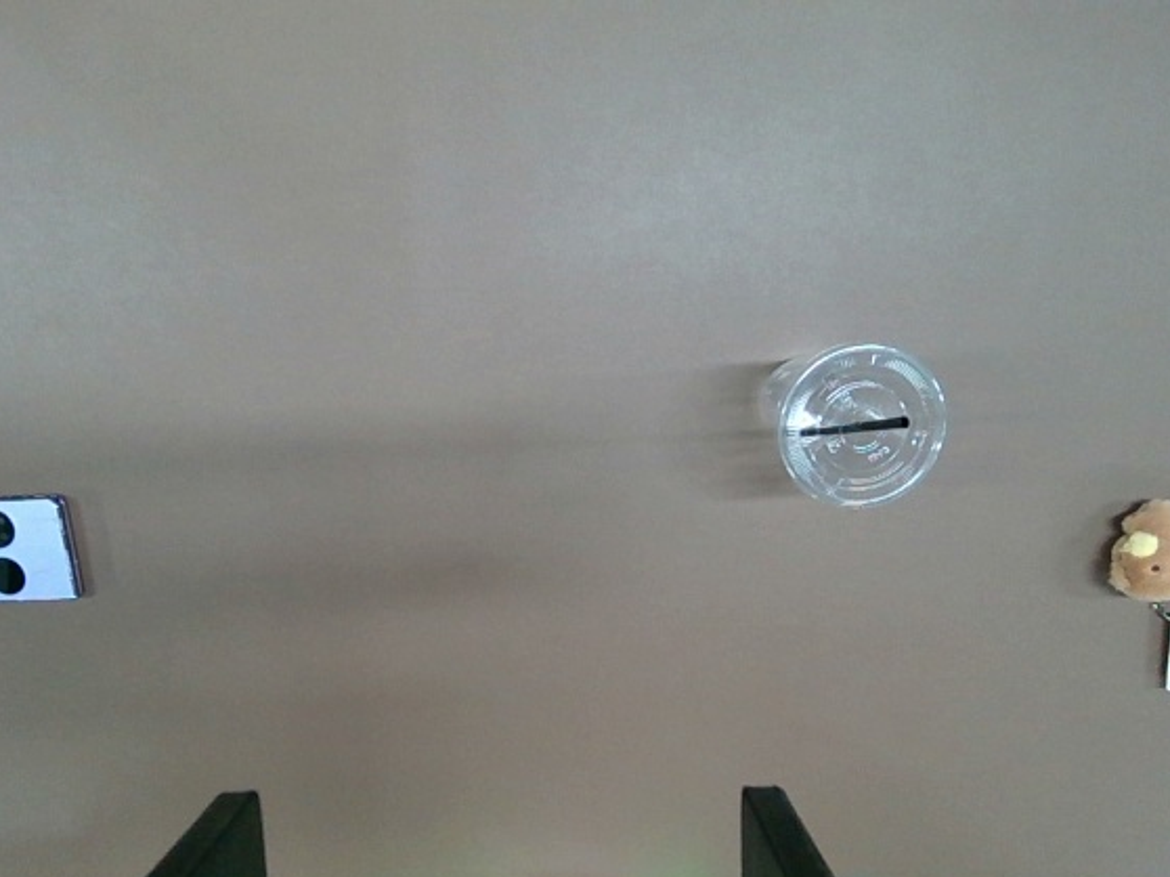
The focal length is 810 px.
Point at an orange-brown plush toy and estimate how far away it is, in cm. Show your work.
Position in the image: (1160, 550)
Edges: (1152, 600), (1166, 500)
Size in the image = sqrt((1166 - 1152)^2 + (600 - 500)^2) = 101 px
True size: about 7.6 cm
Depth = focal length * true size / size in the image = 810 * 7.6 / 101 = 61.0 cm
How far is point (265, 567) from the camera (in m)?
0.660
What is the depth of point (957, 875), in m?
0.708
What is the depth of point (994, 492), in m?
0.622
